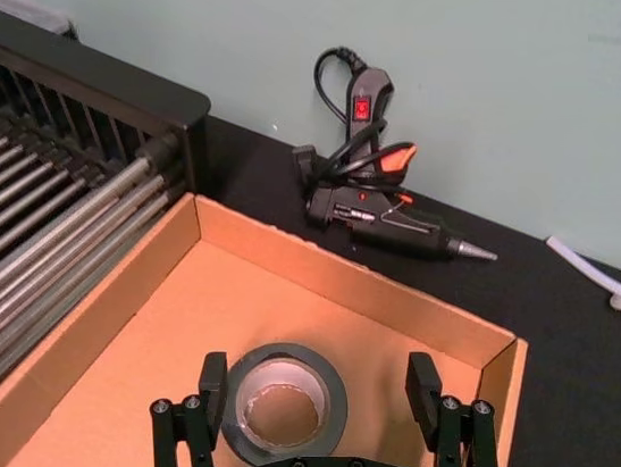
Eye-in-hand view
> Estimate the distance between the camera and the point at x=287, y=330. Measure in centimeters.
Relative to the camera, the point at x=287, y=330 sits at a depth of 25.8 centimetres.
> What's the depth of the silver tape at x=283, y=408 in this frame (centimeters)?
The distance between the lens and the silver tape at x=283, y=408 is 22.9 centimetres.
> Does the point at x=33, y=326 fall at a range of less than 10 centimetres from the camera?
No.
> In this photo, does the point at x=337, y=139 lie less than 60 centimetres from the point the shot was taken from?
Yes.
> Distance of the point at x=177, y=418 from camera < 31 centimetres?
Yes.
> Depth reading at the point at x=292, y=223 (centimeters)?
The camera's distance to the point at x=292, y=223 comes out to 31.4 centimetres.
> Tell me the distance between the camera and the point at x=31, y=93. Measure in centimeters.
The distance from the camera to the point at x=31, y=93 is 30.9 centimetres.
